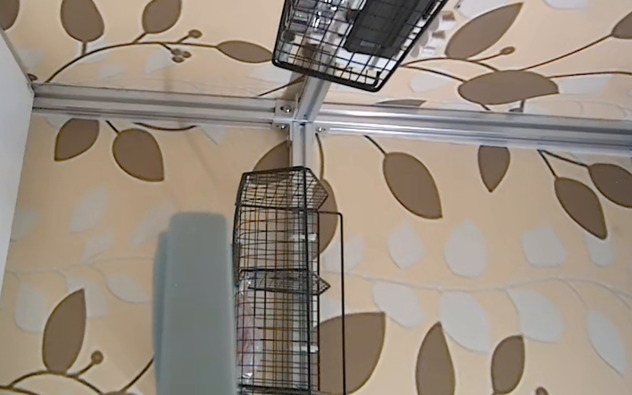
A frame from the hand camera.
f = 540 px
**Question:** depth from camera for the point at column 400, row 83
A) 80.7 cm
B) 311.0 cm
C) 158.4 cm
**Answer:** A) 80.7 cm

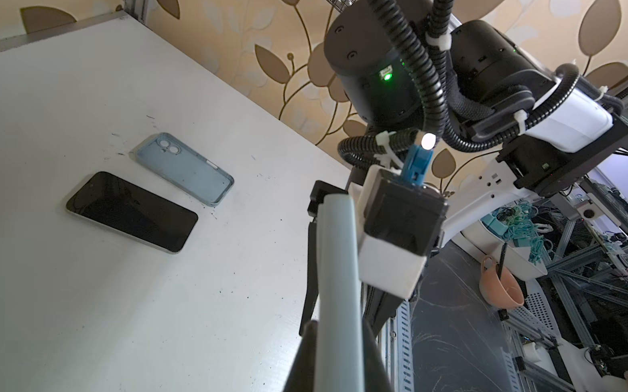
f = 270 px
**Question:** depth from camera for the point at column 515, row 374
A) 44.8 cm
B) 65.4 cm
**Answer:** B) 65.4 cm

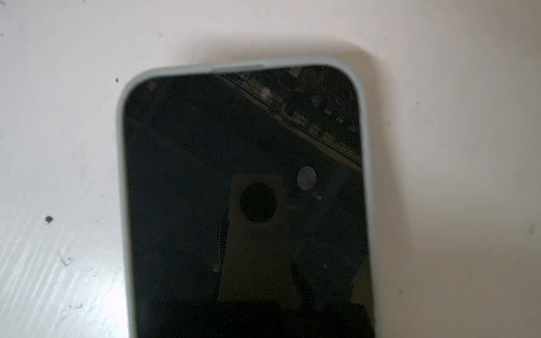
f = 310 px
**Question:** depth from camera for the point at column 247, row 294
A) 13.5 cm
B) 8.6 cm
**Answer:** B) 8.6 cm

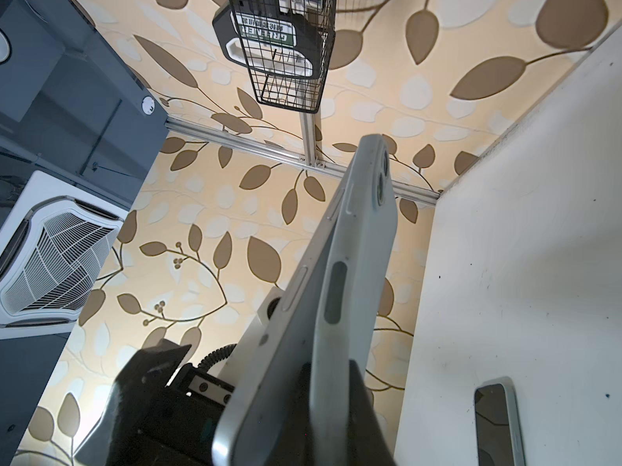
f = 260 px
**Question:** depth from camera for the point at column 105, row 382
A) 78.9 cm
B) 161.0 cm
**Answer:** A) 78.9 cm

